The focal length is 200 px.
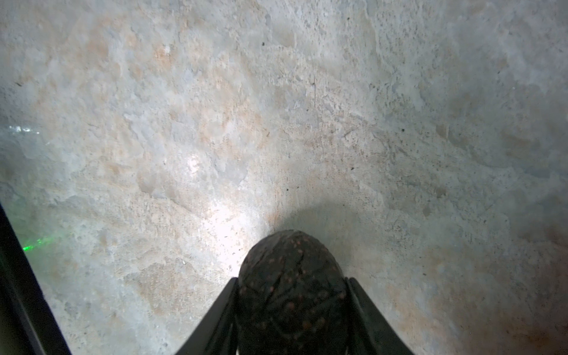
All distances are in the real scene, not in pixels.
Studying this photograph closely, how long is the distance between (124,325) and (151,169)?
99 mm

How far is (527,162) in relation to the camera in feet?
0.390

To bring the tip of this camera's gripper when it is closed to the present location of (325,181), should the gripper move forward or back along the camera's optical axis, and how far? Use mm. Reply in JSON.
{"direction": "forward", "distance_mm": 29}

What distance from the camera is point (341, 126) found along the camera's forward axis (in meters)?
0.122

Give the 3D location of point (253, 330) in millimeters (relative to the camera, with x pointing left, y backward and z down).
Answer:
(14, -71, 52)

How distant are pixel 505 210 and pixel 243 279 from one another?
15.5 centimetres

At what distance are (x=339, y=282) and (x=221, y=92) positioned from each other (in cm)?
11.7

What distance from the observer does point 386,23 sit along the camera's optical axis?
11.8 centimetres

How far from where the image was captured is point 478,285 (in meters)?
0.123

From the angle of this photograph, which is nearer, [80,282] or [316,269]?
[316,269]

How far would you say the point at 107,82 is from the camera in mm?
125

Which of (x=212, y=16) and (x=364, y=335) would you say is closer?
(x=364, y=335)

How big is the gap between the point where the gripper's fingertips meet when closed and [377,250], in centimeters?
6.2

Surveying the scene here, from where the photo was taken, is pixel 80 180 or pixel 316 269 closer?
pixel 316 269

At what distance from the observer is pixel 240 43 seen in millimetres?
122

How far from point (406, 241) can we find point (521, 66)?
118mm

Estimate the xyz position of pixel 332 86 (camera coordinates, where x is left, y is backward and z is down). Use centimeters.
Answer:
(-2.4, -12.1, -5.0)

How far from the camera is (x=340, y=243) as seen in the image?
12.5 centimetres

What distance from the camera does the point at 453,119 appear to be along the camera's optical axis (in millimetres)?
119

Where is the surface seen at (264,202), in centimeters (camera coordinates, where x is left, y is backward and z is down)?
(1.7, -12.5, 1.6)

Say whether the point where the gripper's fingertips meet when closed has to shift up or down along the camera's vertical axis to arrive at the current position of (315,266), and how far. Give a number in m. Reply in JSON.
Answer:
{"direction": "up", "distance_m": 0.017}

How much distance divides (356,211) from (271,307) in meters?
0.074

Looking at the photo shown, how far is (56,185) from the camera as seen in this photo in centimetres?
12.9

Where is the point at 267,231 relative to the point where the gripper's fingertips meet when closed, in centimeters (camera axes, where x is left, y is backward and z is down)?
(1.5, -3.1, -1.7)

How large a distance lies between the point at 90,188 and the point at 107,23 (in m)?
0.098
